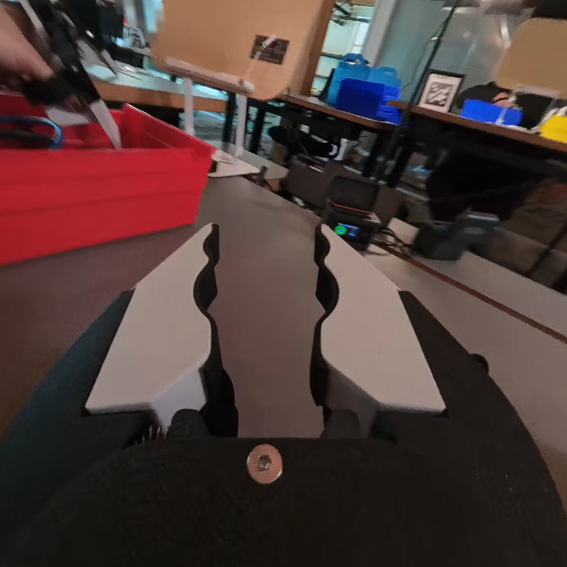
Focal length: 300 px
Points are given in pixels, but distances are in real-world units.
the spot at (x=275, y=177)–the spot at (x=512, y=220) distance ... 363.9 centimeters
which nearer the spot at (x=341, y=22) vs the spot at (x=275, y=177) ... the spot at (x=275, y=177)
the spot at (x=469, y=302) depth estimate ... 41.4 centimeters
camera range to the spot at (x=512, y=220) ... 330.8 centimeters
the spot at (x=483, y=132) distance to camera ... 137.8 centimeters
sensor-to-spot at (x=531, y=56) distance ... 116.2 centimeters
the spot at (x=553, y=36) depth (from camera) ... 110.0 centimeters
